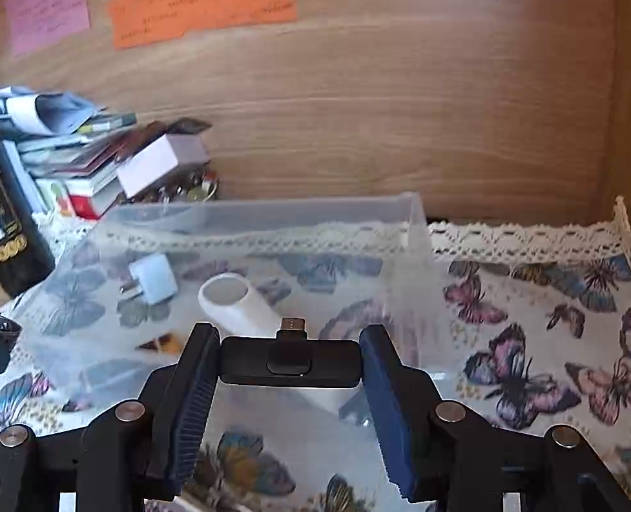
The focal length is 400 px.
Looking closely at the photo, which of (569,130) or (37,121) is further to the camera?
(569,130)

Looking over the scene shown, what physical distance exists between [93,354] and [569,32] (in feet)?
1.475

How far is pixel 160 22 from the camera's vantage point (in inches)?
13.40

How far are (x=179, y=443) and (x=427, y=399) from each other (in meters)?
0.054

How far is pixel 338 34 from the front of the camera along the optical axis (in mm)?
329

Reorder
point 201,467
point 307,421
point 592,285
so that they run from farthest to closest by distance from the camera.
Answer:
point 592,285 → point 307,421 → point 201,467

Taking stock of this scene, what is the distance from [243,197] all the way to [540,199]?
33.3cm

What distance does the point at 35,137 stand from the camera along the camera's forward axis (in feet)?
1.114

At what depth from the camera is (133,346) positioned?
0.279 m

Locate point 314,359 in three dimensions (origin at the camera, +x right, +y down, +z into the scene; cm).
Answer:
(0.0, 3.0, 11.5)

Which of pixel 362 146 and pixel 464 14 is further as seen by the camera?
pixel 362 146

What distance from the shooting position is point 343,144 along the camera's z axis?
15.46 inches

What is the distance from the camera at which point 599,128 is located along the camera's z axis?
31.7 centimetres

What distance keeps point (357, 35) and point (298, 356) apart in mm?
316

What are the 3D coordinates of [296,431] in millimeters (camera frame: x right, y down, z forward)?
(-10, 103, 218)

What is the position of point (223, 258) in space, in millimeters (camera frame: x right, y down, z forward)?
(-85, 3, 364)

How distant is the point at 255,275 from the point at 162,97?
0.229 meters

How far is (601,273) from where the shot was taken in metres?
0.281

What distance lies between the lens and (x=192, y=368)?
9.3cm

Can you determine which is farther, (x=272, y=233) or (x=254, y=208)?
(x=272, y=233)

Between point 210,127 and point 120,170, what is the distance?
0.107 m

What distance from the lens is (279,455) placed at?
8.10 inches

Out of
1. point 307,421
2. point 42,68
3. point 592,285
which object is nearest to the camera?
point 307,421
